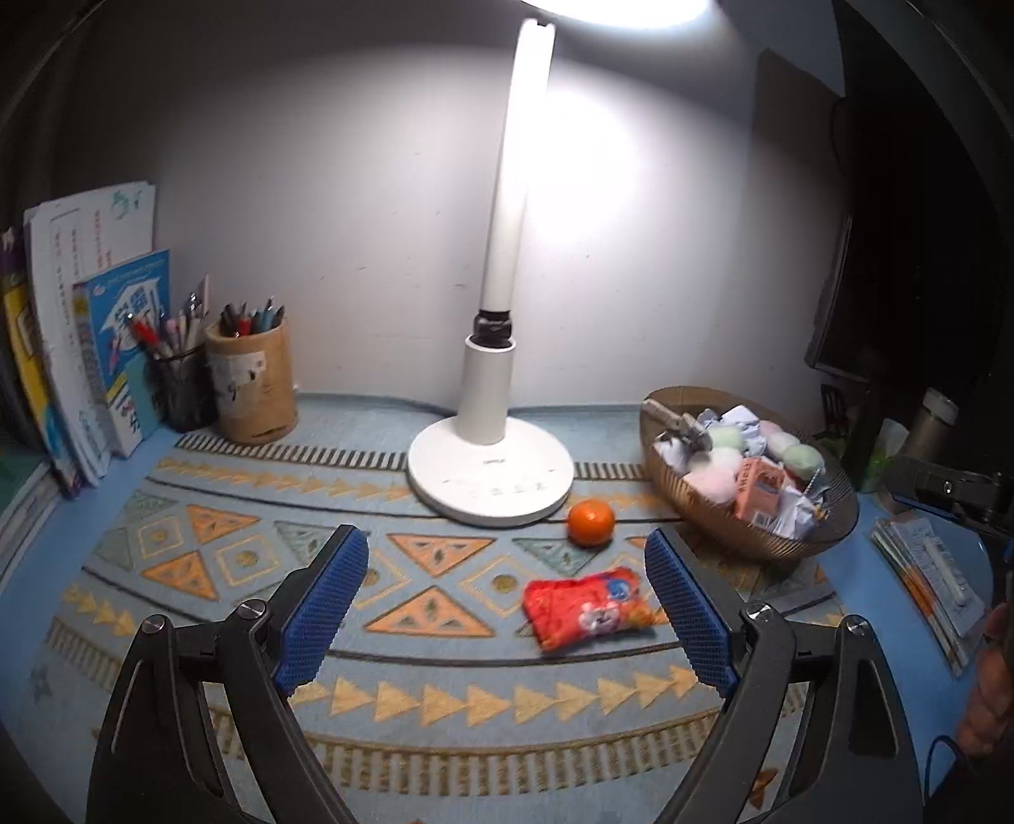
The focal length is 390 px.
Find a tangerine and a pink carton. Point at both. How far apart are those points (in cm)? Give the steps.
Tangerine: at (590, 521), depth: about 29.6 cm
Pink carton: at (758, 492), depth: about 27.1 cm
Gap across the image: about 14.6 cm
Depth gap = 29.6 - 27.1 = 2.5 cm
Straight-line distance = sqrt(gap across the image^2 + depth gap^2) = sqrt(14.6^2 + 2.5^2) = 14.8 cm
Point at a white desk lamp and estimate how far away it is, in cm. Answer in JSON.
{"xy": [492, 469], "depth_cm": 35.6}
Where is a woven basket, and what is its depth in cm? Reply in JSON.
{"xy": [728, 527], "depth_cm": 25.3}
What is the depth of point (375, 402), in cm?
44.9
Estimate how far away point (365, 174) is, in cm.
31.8
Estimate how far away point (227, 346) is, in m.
0.299
